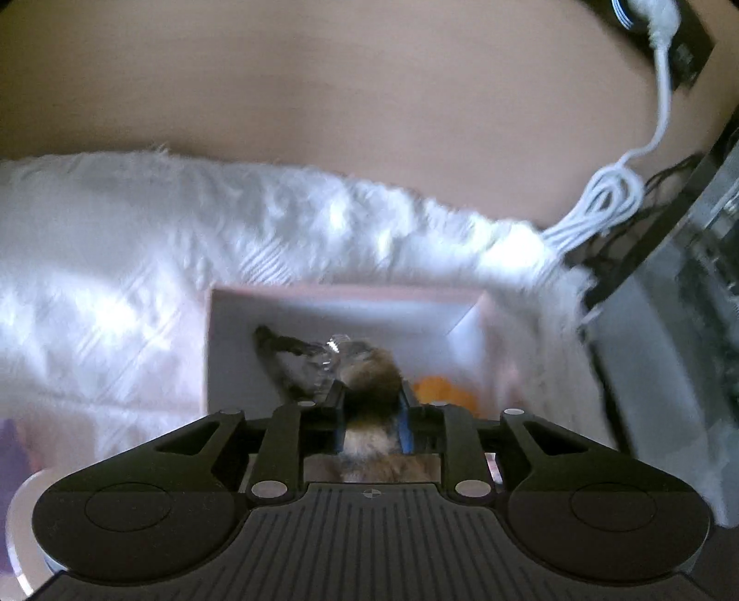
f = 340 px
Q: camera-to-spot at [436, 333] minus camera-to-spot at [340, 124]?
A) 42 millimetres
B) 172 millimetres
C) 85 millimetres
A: C)
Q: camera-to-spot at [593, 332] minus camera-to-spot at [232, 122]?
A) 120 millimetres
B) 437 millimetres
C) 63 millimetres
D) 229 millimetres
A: A)
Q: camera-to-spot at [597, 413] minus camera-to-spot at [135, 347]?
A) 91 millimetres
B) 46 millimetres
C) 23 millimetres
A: A)
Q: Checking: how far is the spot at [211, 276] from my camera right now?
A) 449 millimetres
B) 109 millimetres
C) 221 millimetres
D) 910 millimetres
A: C)
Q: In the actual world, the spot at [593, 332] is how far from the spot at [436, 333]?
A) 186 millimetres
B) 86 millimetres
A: A)
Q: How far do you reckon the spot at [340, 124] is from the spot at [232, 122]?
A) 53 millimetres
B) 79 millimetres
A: B)
